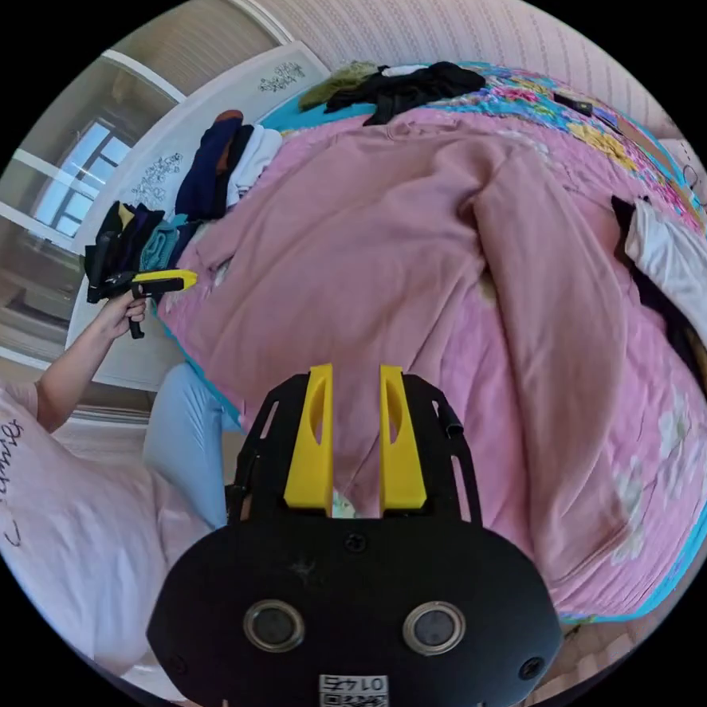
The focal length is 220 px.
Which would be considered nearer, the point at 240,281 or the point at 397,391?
the point at 397,391

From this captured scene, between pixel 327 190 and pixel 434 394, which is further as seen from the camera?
pixel 327 190

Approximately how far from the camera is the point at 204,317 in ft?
1.217

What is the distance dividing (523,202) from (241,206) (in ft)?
1.865

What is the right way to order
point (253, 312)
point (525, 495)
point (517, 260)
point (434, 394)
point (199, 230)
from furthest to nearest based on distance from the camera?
point (199, 230), point (253, 312), point (517, 260), point (525, 495), point (434, 394)

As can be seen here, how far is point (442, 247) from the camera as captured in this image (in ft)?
0.732

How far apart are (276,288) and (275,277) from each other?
22mm

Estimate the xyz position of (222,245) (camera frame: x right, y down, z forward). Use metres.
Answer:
(-0.278, -0.232, 0.403)

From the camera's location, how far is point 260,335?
0.950 ft

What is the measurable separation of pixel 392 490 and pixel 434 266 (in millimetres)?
223

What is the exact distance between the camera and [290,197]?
0.368 m

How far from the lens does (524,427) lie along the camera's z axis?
15.0 centimetres

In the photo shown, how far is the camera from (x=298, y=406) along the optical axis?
89mm

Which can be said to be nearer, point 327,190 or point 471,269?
point 471,269

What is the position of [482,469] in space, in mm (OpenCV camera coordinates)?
(110, 97, 155)

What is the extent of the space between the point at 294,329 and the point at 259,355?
0.210 ft

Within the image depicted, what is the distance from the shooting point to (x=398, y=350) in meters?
0.213

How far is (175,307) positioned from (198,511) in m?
0.461

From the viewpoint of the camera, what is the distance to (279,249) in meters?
0.330

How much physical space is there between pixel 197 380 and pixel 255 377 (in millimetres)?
256

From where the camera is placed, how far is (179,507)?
0.242 metres

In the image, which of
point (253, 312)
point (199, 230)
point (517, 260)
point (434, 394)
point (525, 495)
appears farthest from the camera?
point (199, 230)

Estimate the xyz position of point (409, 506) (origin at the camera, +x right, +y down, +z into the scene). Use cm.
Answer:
(1.6, 4.4, 5.5)
